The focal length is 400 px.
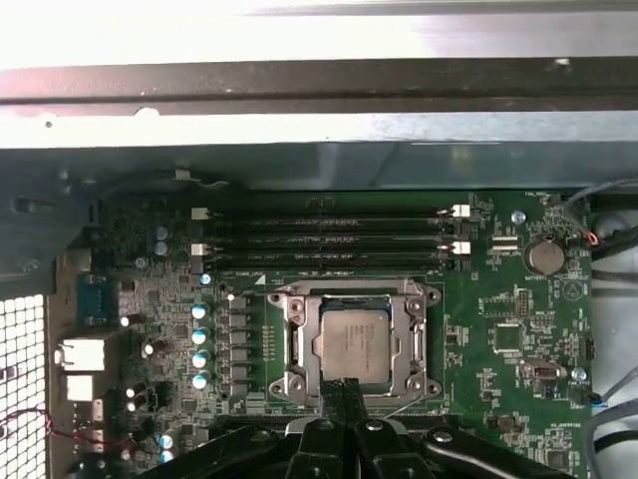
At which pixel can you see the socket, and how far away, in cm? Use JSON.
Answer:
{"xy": [351, 293], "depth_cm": 23.5}

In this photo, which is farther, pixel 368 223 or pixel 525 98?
pixel 368 223

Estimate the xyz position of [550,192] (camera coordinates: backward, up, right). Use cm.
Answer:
(-23.1, 3.0, 13.8)

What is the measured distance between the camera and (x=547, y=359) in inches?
9.30

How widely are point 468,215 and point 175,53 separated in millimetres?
175

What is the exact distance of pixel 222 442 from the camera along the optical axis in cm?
10.2

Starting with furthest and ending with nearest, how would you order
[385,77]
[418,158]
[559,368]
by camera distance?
1. [559,368]
2. [418,158]
3. [385,77]

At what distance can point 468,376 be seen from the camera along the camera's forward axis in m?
0.236

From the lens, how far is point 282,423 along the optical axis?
0.767 ft

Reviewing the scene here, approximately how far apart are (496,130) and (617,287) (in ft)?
0.750

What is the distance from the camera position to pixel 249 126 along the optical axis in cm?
8.9

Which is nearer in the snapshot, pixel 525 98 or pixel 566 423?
pixel 525 98

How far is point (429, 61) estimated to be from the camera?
0.087m

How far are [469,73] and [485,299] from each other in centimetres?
17.9

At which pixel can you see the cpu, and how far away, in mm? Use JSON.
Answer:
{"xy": [351, 340], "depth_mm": 229}

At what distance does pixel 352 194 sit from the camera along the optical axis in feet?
0.777

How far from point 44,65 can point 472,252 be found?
21.9cm

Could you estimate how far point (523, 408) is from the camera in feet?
0.774

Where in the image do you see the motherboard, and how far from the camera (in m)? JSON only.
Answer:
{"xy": [518, 330], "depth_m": 0.236}

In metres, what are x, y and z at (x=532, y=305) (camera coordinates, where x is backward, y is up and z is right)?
(-0.236, -0.037, 0.130)
